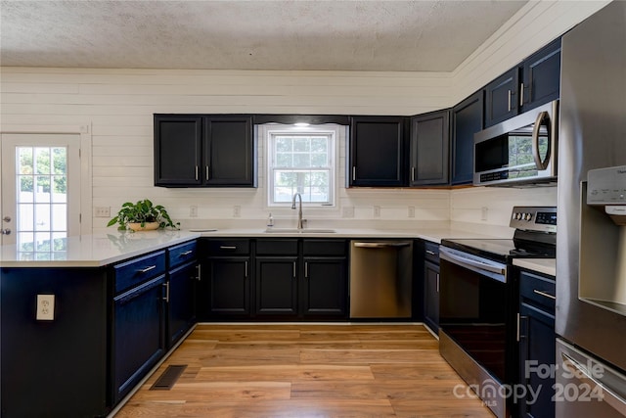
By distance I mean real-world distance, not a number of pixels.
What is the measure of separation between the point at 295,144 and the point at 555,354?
302 centimetres

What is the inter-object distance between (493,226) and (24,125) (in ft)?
16.4

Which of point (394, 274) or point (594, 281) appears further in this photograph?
point (394, 274)

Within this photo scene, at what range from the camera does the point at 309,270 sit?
3.16 m

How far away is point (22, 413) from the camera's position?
1.66m

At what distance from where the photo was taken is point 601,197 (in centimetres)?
104

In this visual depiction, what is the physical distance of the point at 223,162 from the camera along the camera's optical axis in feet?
11.2

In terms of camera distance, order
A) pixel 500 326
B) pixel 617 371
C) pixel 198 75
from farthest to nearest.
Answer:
pixel 198 75 > pixel 500 326 > pixel 617 371

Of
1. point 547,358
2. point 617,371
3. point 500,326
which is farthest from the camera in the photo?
point 500,326

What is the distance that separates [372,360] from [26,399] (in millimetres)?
2089

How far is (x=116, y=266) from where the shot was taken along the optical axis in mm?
1784

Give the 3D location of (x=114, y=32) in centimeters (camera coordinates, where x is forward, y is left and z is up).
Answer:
(291, 177, 158)

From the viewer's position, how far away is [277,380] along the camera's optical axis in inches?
86.7

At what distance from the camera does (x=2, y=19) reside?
2.72m

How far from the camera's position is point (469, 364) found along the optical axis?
2.08 m

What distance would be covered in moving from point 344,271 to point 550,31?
8.06ft

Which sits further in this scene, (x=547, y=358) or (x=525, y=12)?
(x=525, y=12)

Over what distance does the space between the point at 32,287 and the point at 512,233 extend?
3258 millimetres

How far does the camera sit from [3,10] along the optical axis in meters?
2.60

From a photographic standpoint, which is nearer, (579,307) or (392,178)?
(579,307)

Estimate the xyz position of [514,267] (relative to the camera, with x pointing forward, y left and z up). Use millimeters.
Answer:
(1694, -1048, -306)

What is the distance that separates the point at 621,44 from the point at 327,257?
2.50 metres

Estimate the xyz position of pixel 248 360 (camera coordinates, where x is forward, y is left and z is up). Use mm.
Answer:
(2471, 487, -1152)
